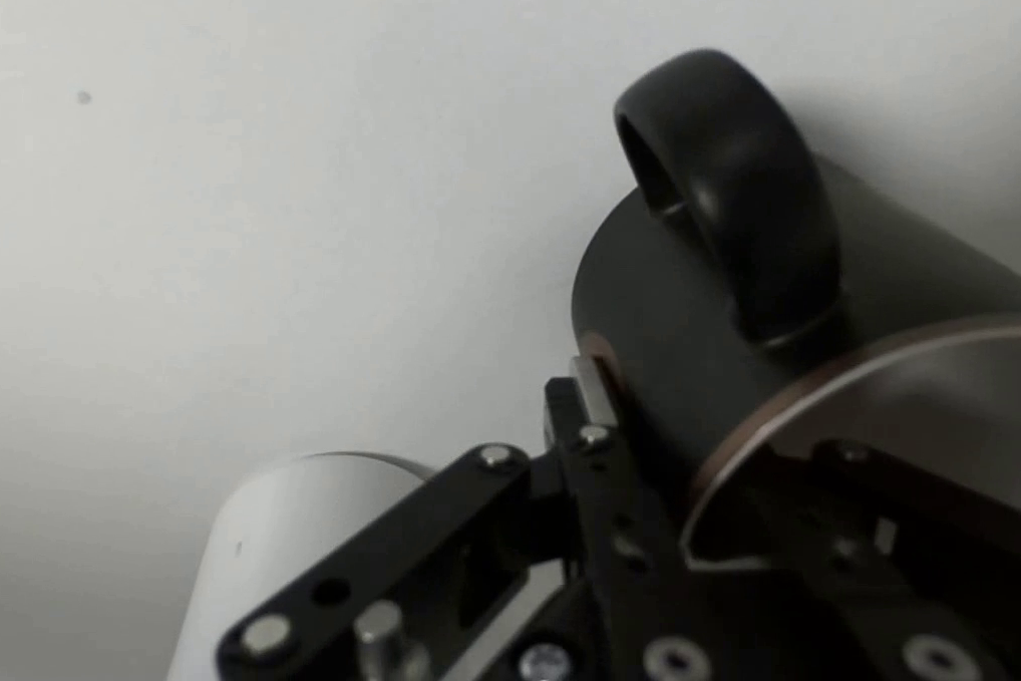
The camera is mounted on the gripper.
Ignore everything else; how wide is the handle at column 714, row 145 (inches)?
0.8 inches.
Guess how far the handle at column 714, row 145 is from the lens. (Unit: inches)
4.1 inches.
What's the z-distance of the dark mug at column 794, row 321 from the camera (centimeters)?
11.4 centimeters.
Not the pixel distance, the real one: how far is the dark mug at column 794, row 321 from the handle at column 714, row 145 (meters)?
0.031 meters.
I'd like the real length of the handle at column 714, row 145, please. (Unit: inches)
1.8 inches.
